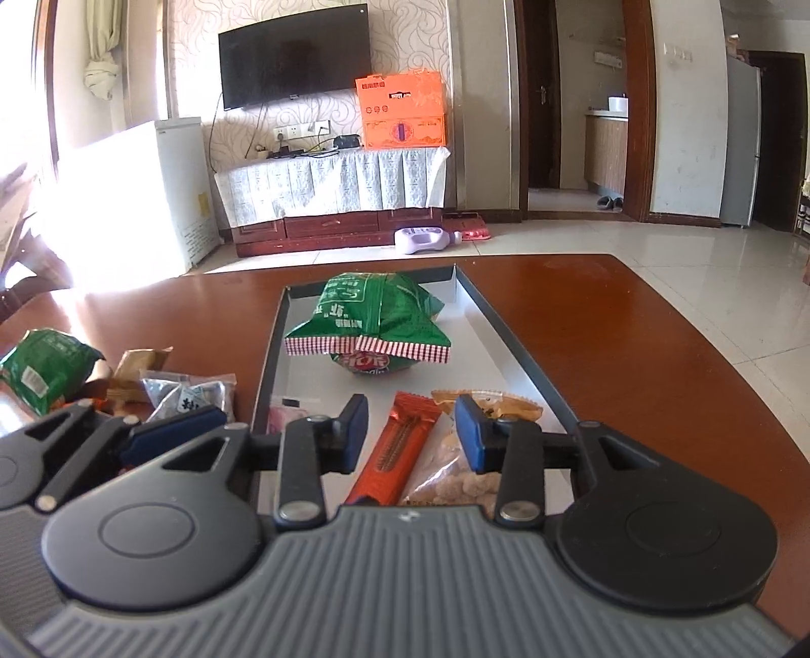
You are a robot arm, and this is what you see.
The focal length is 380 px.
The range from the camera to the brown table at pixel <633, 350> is 11.6 inches.
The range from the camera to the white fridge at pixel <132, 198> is 67.3 inches.
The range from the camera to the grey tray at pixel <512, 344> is 9.9 inches.
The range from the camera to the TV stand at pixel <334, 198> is 76.7 inches.
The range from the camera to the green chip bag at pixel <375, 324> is 9.7 inches.
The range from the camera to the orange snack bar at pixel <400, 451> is 8.2 inches.
